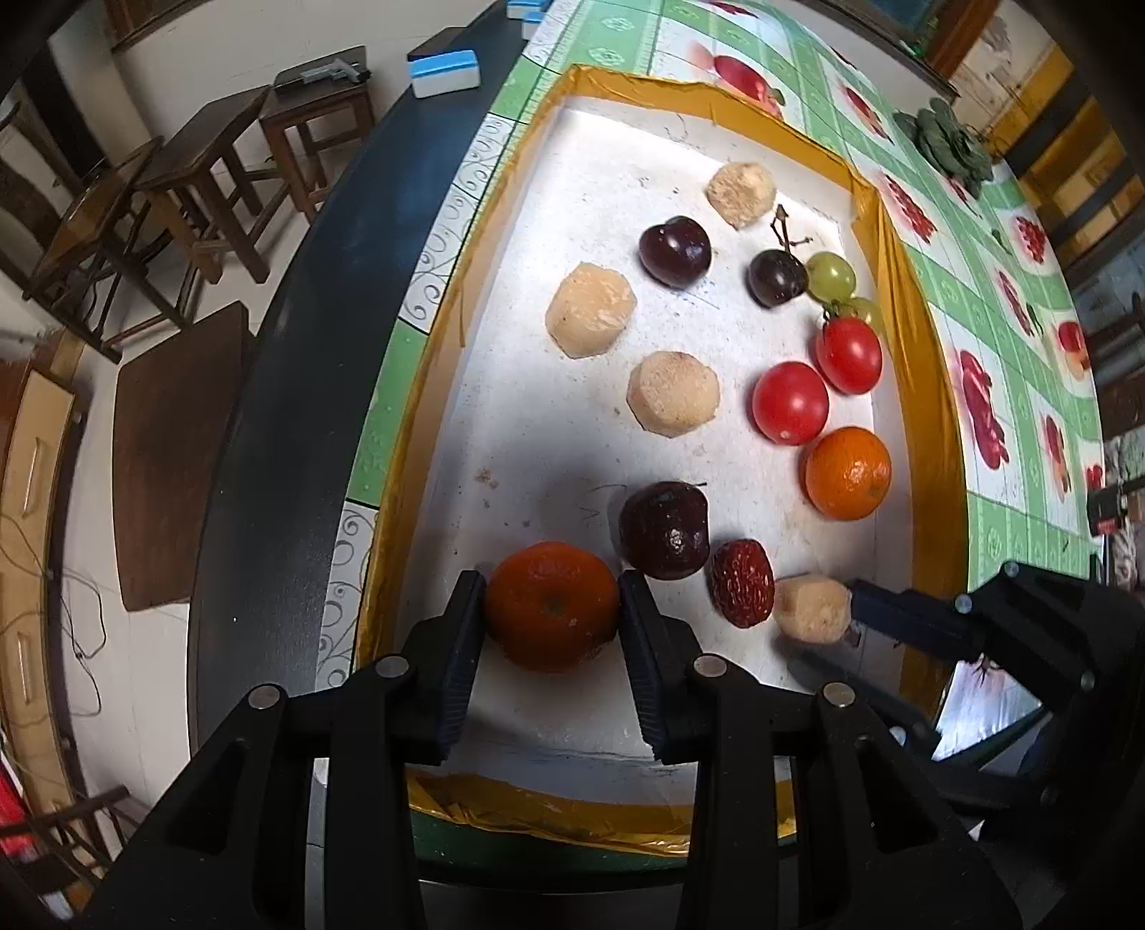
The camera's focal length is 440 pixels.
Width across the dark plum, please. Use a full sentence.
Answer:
To fit around the dark plum, the fingers should spread 2.6 cm.
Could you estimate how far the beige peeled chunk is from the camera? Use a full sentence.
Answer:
The beige peeled chunk has a depth from the camera of 12.4 cm.
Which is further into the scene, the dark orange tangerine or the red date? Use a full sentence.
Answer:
Of the dark orange tangerine and the red date, the one with the larger depth is the red date.
